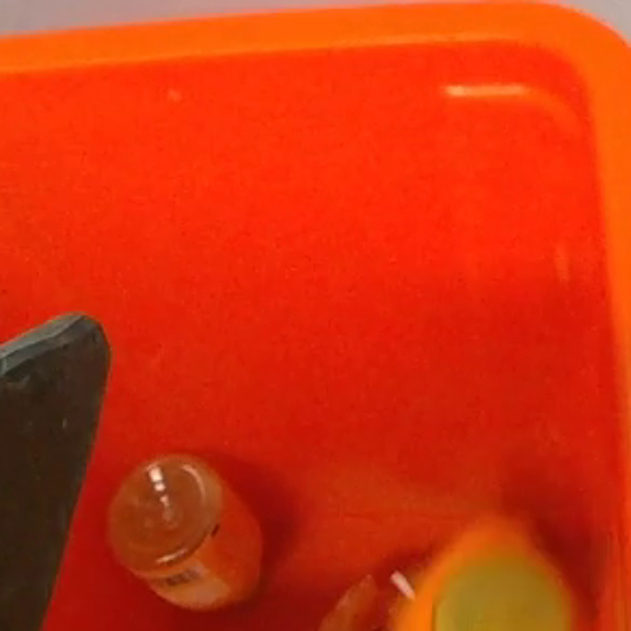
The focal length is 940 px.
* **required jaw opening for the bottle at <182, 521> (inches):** 2.4
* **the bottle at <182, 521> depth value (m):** 0.470
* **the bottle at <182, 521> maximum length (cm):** 9.1
